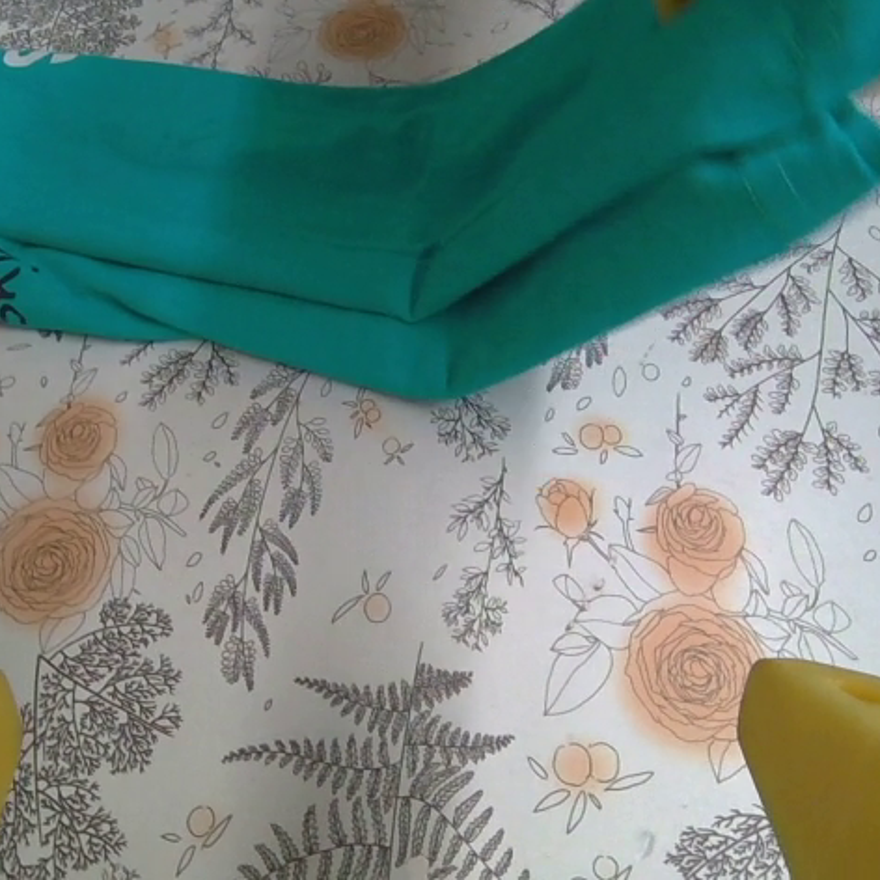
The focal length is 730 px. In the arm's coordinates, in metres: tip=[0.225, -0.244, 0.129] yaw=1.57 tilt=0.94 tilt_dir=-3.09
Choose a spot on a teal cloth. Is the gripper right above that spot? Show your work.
Teal cloth: at (420, 241)
Where the gripper would land: (409, 758)
Offset right in the picture ~ 0.011 m
Offset up in the picture ~ 0.163 m
Picture right, in the arm's axes = (cos(yaw), sin(yaw)) = (cos(1.57), sin(1.57)) = (0.001, 1.000)
Picture up, in the arm's axes = (-sin(yaw), cos(yaw)) = (-1.000, 0.001)
Move = offset right * picture right + offset up * picture up = 0.011 * (0.001, 1.000) + 0.163 * (-1.000, 0.001) = (-0.163, 0.011) m
Target = tip + move = (0.225, -0.244) + (-0.163, 0.011) = (0.062, -0.233) m
Distance to move = sqrt((-0.163)**2 + 0.011**2) = 0.163 m
Lined up (within 0.02 m)? 0.163 >= 0.02, so no
